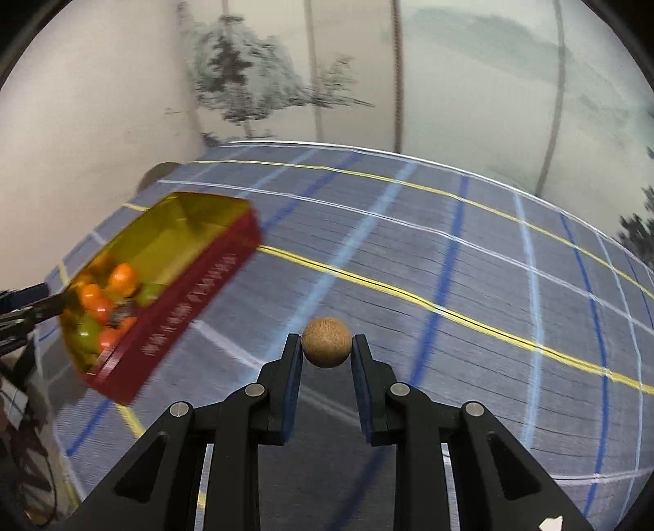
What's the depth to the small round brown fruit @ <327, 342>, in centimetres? 10.7 centimetres.
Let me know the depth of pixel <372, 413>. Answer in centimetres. 6.9 centimetres.
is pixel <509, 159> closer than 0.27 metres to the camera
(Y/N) N.
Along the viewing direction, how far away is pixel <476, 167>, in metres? 0.628 metres.
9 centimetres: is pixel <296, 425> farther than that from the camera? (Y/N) Y.
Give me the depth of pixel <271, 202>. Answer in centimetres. 34.0 centimetres.
